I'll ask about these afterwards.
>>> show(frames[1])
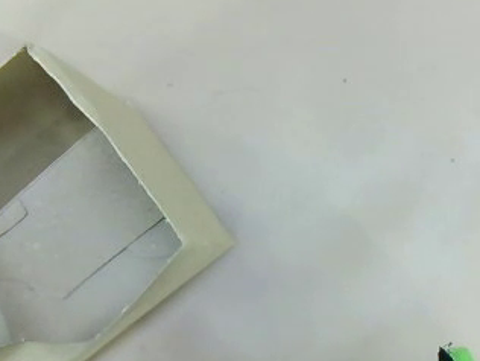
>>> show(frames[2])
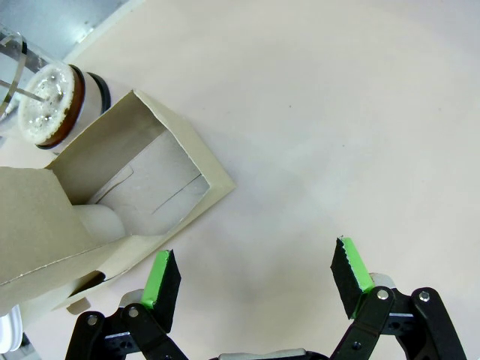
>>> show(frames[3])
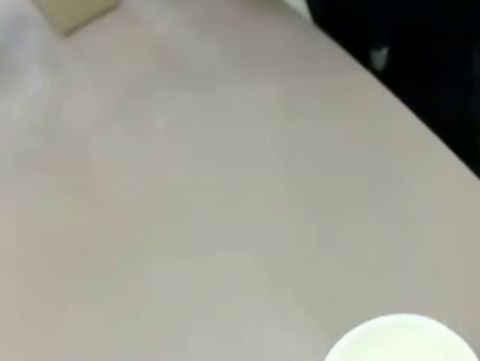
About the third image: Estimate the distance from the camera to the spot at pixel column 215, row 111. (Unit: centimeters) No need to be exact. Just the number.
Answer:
60
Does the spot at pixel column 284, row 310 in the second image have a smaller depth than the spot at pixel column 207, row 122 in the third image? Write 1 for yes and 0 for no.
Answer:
1
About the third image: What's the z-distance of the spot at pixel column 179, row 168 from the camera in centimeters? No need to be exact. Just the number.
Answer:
56
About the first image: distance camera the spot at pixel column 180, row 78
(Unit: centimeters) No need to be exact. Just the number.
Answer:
26
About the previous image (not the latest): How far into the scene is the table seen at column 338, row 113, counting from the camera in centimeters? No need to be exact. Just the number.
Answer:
23
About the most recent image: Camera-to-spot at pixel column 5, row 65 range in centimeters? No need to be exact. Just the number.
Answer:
69
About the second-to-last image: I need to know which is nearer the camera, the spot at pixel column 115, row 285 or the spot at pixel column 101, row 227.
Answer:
spot at pixel column 101, row 227
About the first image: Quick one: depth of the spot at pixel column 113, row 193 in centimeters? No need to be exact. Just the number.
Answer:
25
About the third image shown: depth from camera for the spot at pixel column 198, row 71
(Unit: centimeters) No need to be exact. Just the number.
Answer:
64
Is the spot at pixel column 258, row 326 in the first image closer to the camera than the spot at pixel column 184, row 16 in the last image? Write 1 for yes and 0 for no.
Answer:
1
